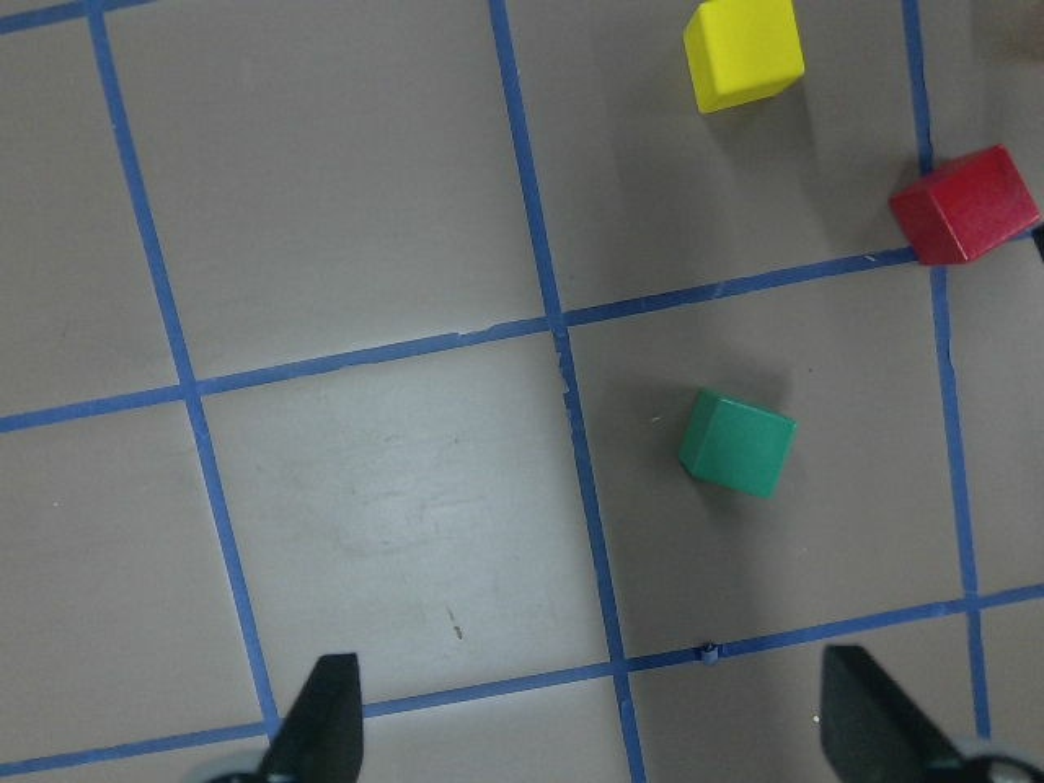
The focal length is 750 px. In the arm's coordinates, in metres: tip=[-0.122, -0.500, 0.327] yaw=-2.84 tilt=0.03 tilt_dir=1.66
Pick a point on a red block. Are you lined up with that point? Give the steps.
Red block: at (973, 203)
Going straight down, the gripper lands at: (549, 412)
Offset right in the picture ≈ 0.234 m
Offset up in the picture ≈ 0.125 m
Picture right, in the arm's axes = (cos(yaw), sin(yaw)) = (cos(-2.84), sin(-2.84)) = (-0.955, -0.297)
Picture up, in the arm's axes = (-sin(yaw), cos(yaw)) = (0.297, -0.955)
Move = offset right · picture right + offset up · picture up = 0.234 · (-0.955, -0.297) + 0.125 · (0.297, -0.955) = (-0.186, -0.189) m
Goal = tip + move = (-0.122, -0.500) + (-0.186, -0.189) = (-0.308, -0.689) m
Distance to move = √((-0.186)² + (-0.189)²) = 0.265 m
Lined up (within 0.02 m)? 0.265 ≥ 0.02, so no
